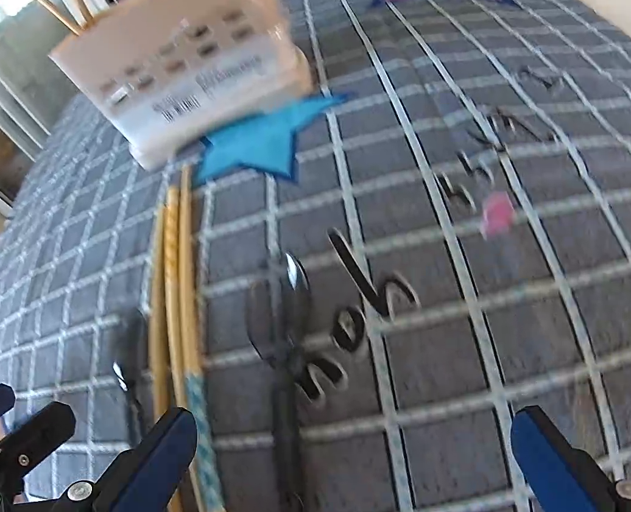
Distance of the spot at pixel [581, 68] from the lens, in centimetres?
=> ~20.1 centimetres.
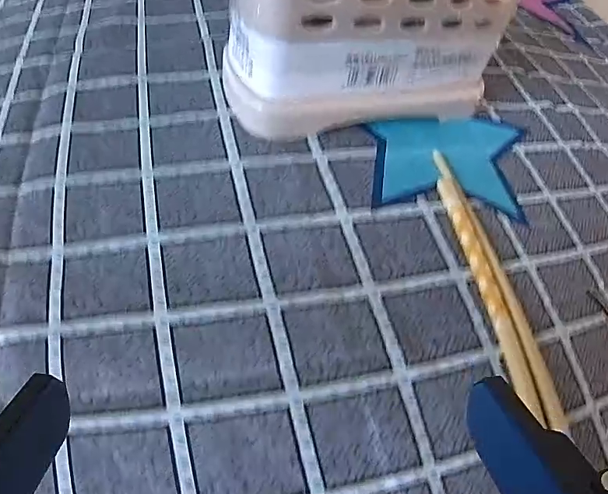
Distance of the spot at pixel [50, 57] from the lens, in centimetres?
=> ~26.9 centimetres.
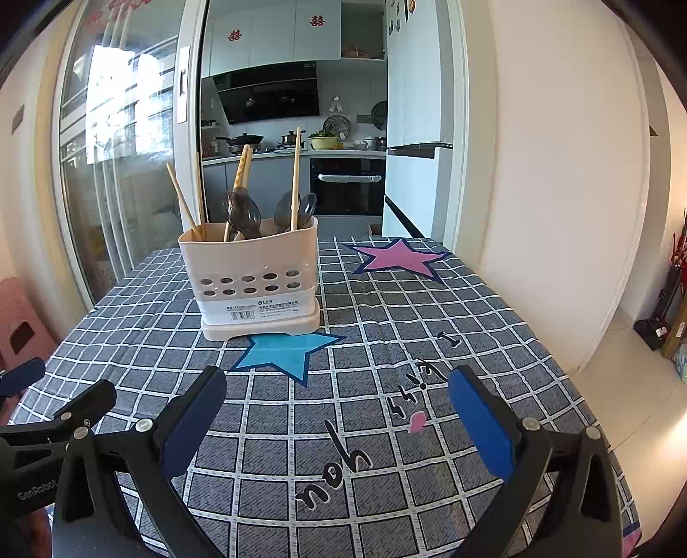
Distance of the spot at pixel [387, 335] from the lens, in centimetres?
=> ~31.9 centimetres.
